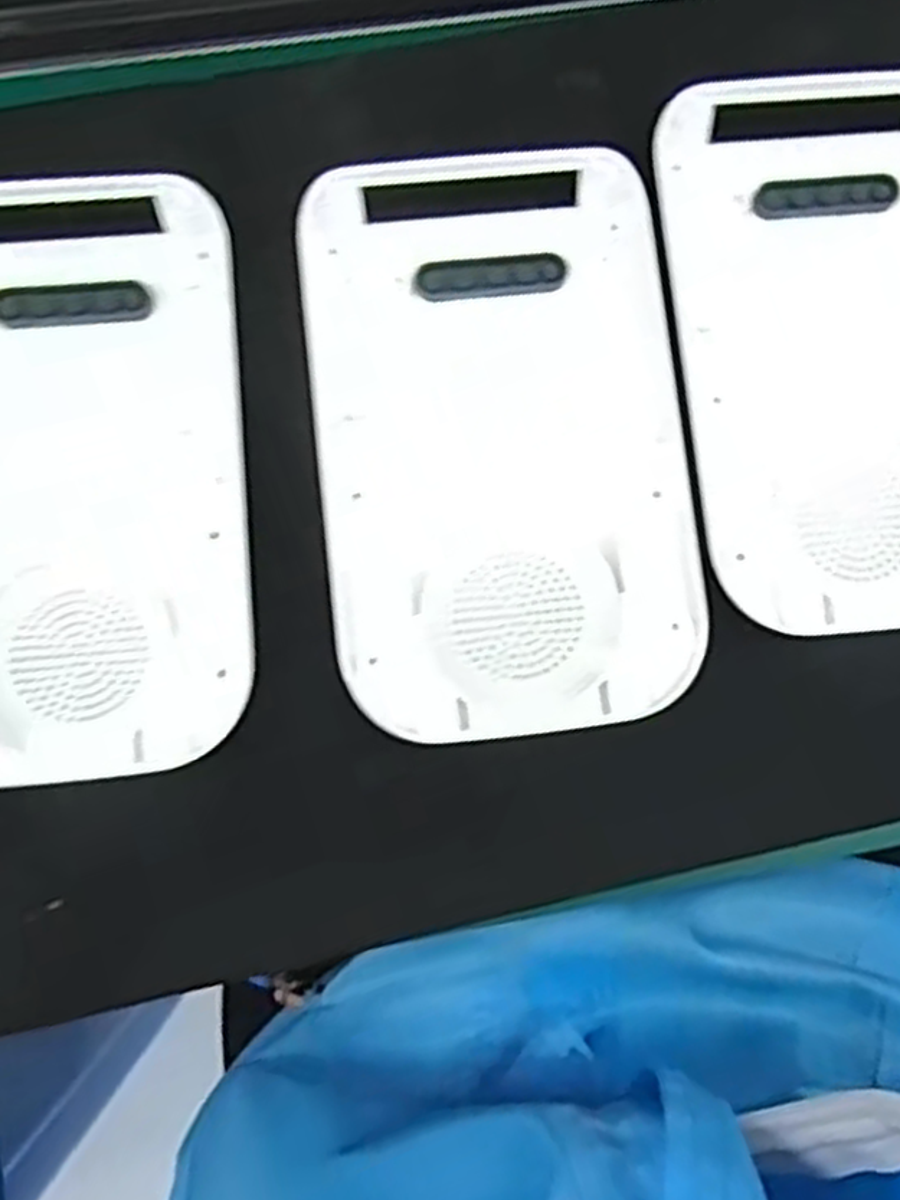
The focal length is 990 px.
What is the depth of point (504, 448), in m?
0.27
